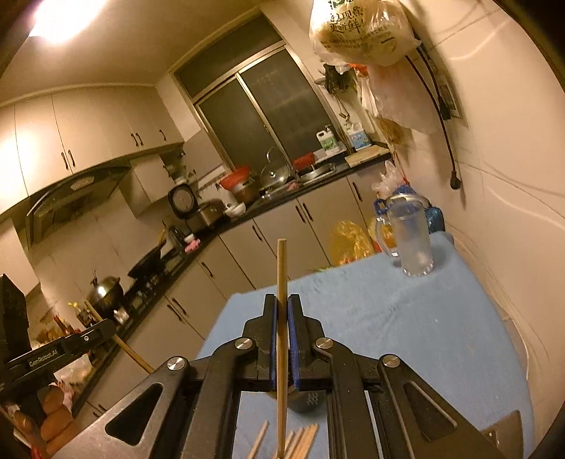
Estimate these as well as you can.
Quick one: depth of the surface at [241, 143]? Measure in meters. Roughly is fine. 1.91 meters.
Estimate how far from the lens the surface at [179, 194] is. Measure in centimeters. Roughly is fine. 171 centimeters.
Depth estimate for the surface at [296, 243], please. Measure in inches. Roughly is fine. 63 inches.
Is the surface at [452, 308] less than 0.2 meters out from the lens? No.
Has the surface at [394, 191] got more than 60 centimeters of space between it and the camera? Yes.
